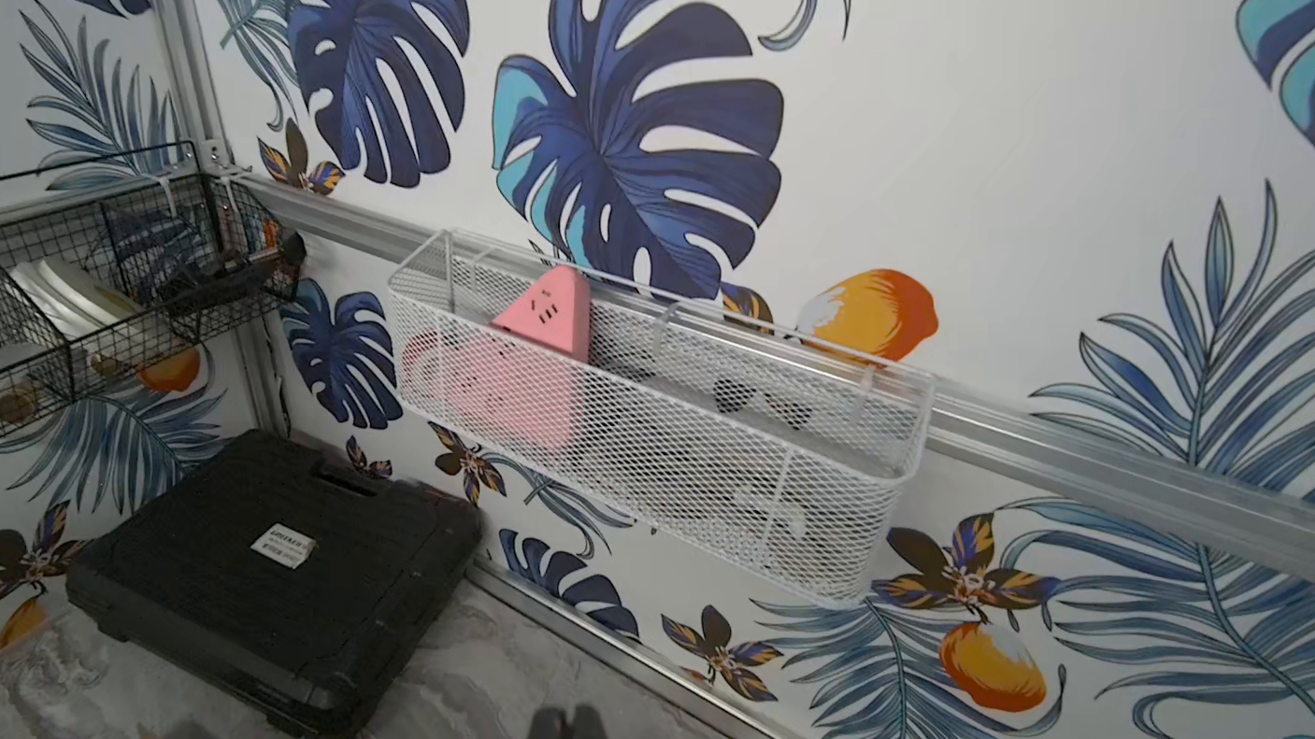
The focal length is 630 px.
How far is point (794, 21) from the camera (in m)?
0.387
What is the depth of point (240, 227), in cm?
73.1
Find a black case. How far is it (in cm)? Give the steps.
Pixel: (303, 639)
Endpoints: (208, 679), (328, 460)
Size in the image = sqrt((328 - 208)^2 + (679 - 460)^2) = 250 px
Real size ≈ 26.7 cm
Distance from the camera = focal length * real size / size in the image = 630 * 26.7 / 250 = 67.3 cm
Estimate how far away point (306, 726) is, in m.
0.589
